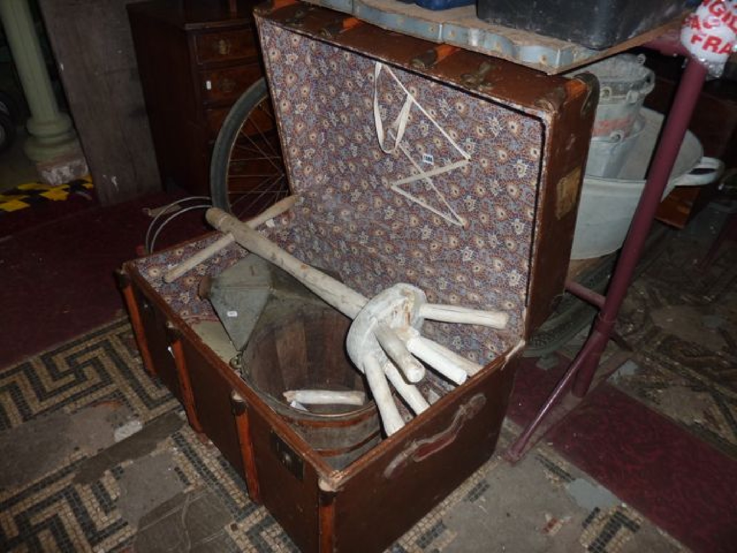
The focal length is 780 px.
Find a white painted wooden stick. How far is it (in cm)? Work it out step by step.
Location: (290, 263)
Edge pixels: (208, 211), (360, 309)
Apparent size = √((360 - 208)² + (309 - 211)²) = 181 px
True size ≈ 38.0 cm
Distance from the camera = focal length · true size / apparent size = 780 · 38.0 / 181 = 163.8 cm
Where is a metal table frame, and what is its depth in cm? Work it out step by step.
Location: (632, 242)
Edge pixels: (516, 461), (696, 59)
Apparent size = √((696 - 516)² + (461 - 59)²) = 440 px
True size ≈ 89.0 cm
Distance from the camera = focal length · true size / apparent size = 780 · 89.0 / 440 = 157.8 cm
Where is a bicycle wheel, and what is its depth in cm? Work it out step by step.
Location: (248, 156)
Edge pixels: (242, 218), (257, 81)
Apparent size = √((257 - 242)² + (218 - 81)²) = 138 px
True size ≈ 45.2 cm
Distance from the camera = focal length · true size / apparent size = 780 · 45.2 / 138 = 255.5 cm
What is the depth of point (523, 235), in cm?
147.5
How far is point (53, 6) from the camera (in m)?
2.307
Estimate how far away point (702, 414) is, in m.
1.941
